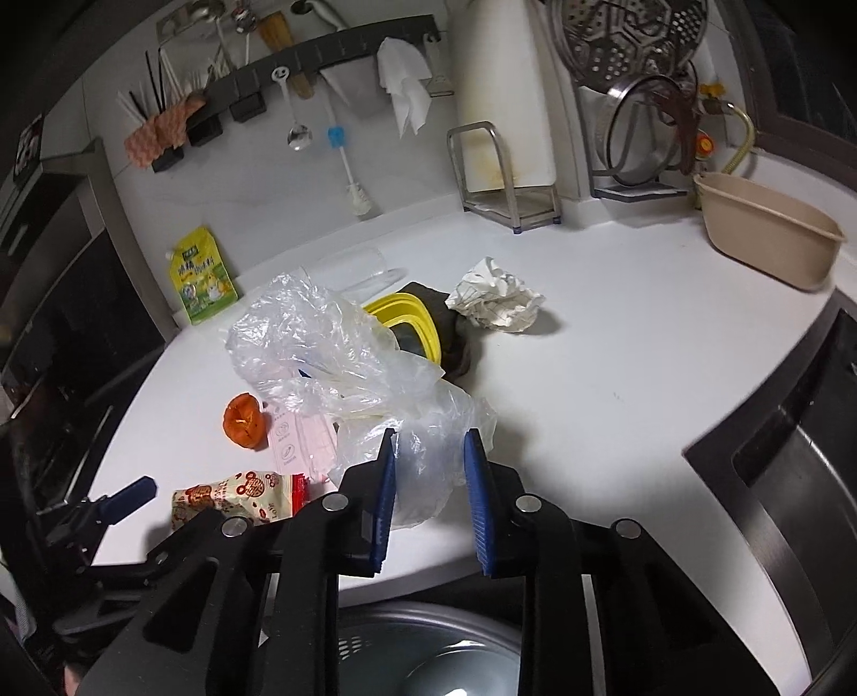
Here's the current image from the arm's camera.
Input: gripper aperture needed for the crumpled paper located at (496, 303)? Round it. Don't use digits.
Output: six centimetres
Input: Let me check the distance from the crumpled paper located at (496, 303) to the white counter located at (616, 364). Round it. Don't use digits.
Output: ten centimetres
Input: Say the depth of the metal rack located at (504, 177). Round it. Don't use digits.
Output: thirty-eight centimetres
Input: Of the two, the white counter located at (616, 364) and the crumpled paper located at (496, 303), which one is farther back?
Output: the crumpled paper
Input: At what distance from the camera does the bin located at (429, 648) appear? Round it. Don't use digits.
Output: sixteen centimetres
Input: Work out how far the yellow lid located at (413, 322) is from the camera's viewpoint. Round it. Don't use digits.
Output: twenty-one centimetres
